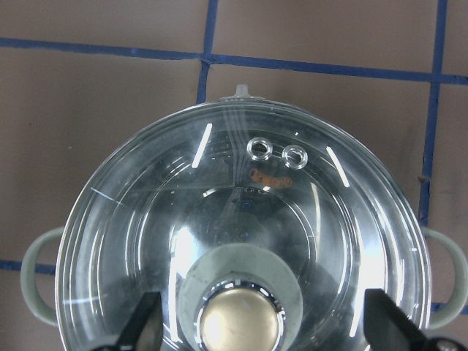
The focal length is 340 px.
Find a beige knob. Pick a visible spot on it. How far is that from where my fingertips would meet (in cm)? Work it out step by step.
Where the fingertips would meet: at (261, 300), depth ≈ 16.0 cm
Beige knob: at (239, 319), depth ≈ 15.7 cm
Forward = object depth − fingertip depth = 15.7 − 16.0 = -0.3 cm
Right of the fingertips ≈ -1.0 cm
Down from the fingertips ≈ 0.8 cm
Straight-line distance = √(forward² + right² + down²) = √((-0.3)² + (-1.0)² + 0.8²) = 1.3 cm
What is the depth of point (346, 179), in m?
0.219
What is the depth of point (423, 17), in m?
0.347
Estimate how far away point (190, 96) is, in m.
0.354
